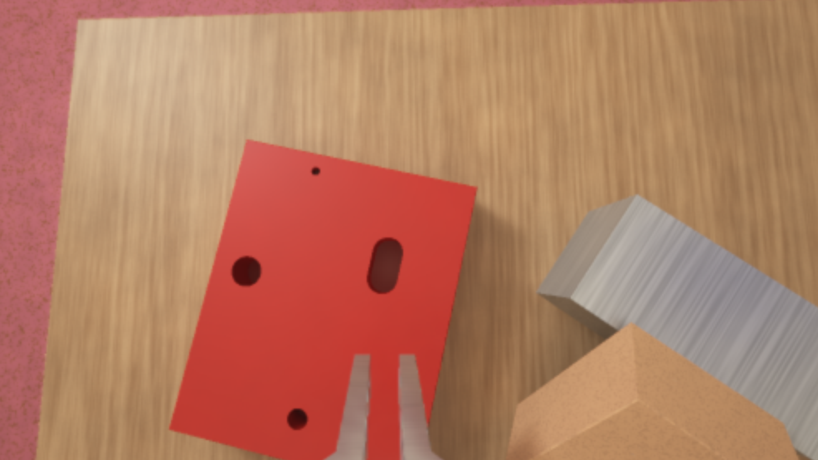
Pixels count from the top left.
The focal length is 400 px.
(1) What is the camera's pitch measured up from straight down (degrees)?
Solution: 6
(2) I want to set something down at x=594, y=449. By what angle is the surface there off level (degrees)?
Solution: 41
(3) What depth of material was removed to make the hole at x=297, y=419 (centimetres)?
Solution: 2
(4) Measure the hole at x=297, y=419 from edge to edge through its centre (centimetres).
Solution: 1
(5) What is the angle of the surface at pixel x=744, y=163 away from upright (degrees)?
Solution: 90
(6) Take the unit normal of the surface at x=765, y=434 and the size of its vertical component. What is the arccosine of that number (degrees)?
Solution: 49
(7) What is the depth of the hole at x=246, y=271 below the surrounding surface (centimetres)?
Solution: 2
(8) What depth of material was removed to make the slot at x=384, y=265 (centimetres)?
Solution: 2
